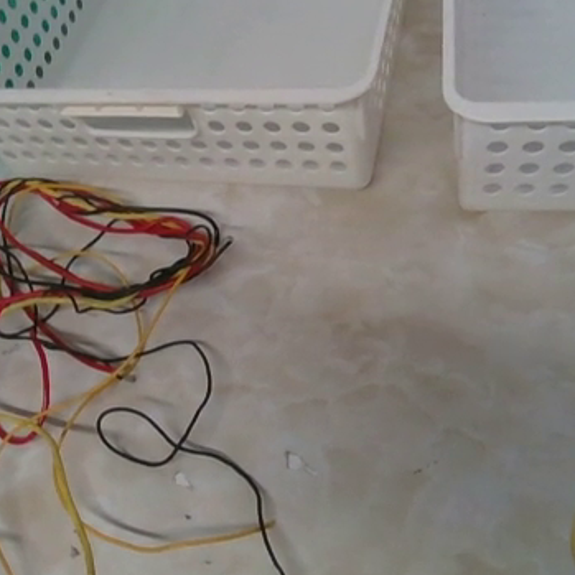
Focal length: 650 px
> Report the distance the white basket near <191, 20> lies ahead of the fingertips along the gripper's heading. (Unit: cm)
43.1 cm
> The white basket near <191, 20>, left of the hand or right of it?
Left
